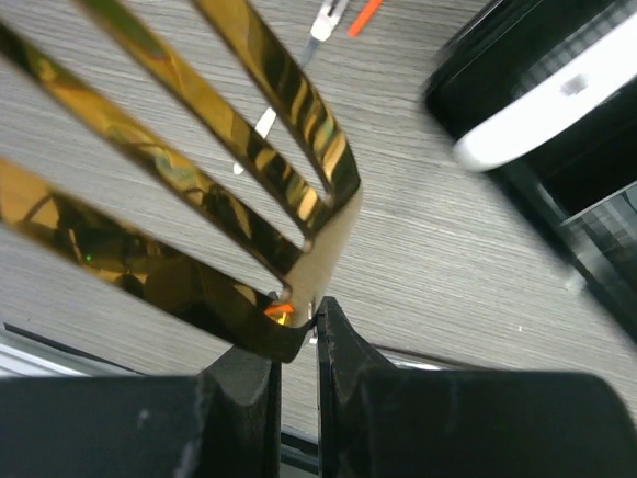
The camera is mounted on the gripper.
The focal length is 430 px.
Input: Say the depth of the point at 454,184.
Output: Its depth is about 21.9 centimetres.
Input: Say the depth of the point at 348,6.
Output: Its depth is about 19.2 centimetres.
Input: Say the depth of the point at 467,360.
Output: Its depth is about 27.3 centimetres.
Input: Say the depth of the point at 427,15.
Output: Its depth is about 18.5 centimetres.
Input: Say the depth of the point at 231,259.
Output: Its depth is about 28.7 centimetres.
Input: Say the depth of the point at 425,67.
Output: Its depth is about 19.6 centimetres.
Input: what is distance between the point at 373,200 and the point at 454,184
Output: 4.3 centimetres
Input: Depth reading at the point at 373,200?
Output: I'd estimate 23.6 centimetres.
